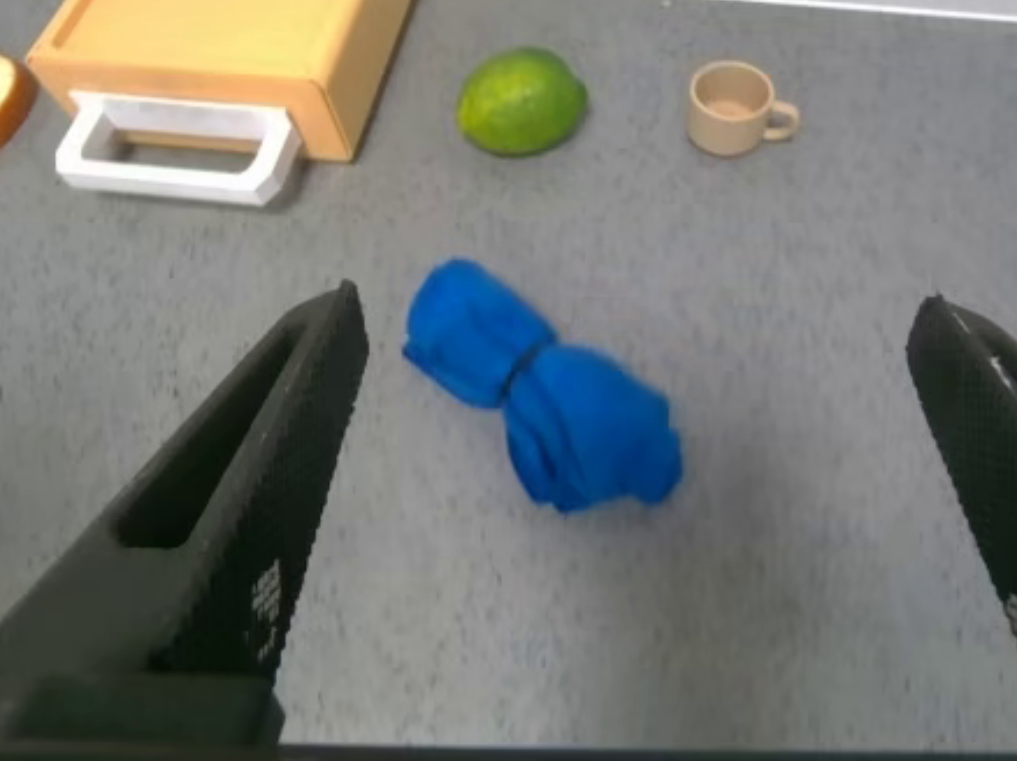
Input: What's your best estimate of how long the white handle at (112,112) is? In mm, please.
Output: 151
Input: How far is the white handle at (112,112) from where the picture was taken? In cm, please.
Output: 49.4
